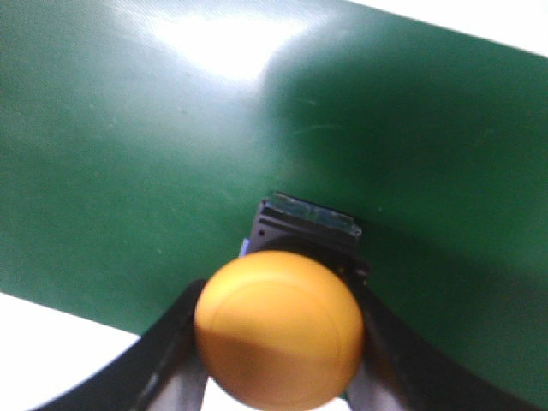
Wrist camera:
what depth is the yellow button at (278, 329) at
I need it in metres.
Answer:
0.085 metres
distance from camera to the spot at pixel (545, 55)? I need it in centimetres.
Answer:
14.7 centimetres
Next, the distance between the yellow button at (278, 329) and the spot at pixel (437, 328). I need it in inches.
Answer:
4.3 inches
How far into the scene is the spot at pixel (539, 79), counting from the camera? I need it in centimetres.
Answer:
14.6 centimetres
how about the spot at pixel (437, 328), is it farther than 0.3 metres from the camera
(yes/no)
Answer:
no
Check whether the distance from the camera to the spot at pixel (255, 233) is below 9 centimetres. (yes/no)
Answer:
no
